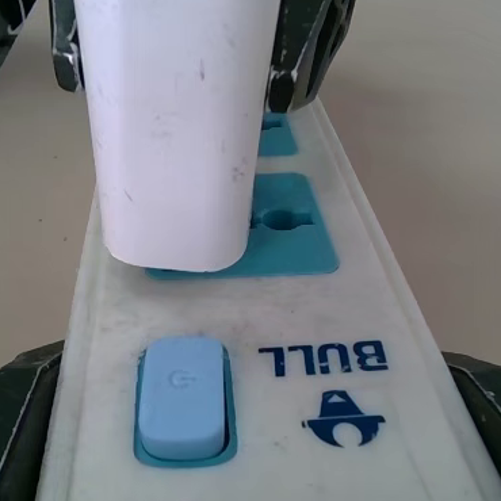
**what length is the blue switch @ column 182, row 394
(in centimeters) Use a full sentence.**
Lengthwise, the blue switch @ column 182, row 394 comes in at around 1.7 cm.

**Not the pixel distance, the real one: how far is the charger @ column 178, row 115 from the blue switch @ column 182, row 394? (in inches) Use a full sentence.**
A straight line from the charger @ column 178, row 115 to the blue switch @ column 182, row 394 would be 1.4 in long.

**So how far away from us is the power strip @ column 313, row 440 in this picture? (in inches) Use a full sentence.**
The z-distance from the camera to the power strip @ column 313, row 440 is 2.7 in.

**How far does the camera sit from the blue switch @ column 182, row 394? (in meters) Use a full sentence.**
The distance between the lens and the blue switch @ column 182, row 394 is 0.067 m.

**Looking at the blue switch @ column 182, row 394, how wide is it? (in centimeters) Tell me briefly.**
The blue switch @ column 182, row 394 measures 1.1 cm across.

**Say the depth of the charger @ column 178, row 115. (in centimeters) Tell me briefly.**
The charger @ column 178, row 115 sits 6.6 cm from the camera.

